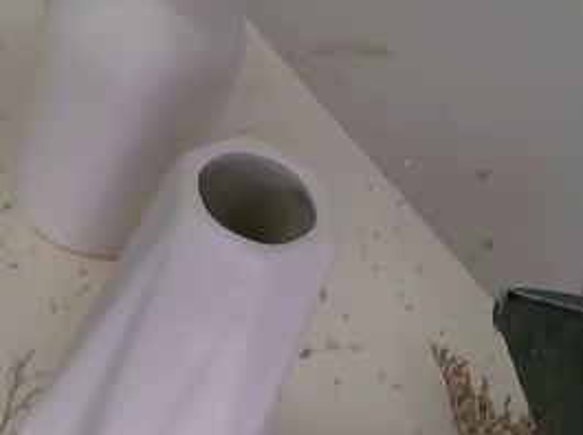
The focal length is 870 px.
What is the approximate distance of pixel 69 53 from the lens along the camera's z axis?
309 millimetres

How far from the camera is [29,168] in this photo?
13.92 inches

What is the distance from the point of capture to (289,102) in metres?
0.483

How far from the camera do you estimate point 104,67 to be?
0.304m

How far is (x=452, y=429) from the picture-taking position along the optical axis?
1.244 ft

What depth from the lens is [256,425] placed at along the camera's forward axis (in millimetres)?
247

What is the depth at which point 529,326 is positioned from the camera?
105 millimetres

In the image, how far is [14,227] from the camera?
0.357 meters

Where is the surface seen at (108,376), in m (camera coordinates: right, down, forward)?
(-0.052, 0.045, 0.242)

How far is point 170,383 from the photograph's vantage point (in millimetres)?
233
